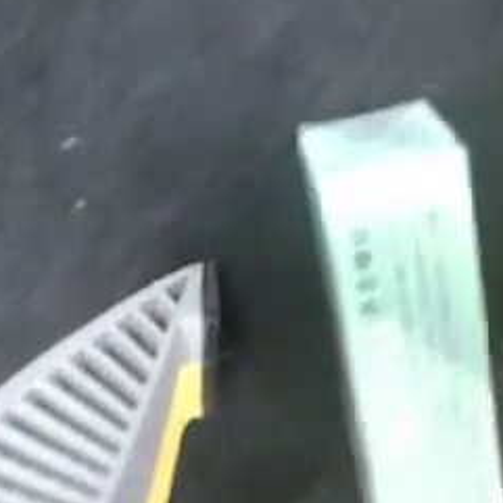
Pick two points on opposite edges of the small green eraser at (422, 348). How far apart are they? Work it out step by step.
Physical size ≈ 1.8 cm
Edge pixels: (344, 363), (487, 337)
Size in pixels = √((487 − 344)² + (363 − 337)²) = 145 px
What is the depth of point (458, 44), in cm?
11.8
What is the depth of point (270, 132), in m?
0.119
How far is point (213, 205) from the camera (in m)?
0.121
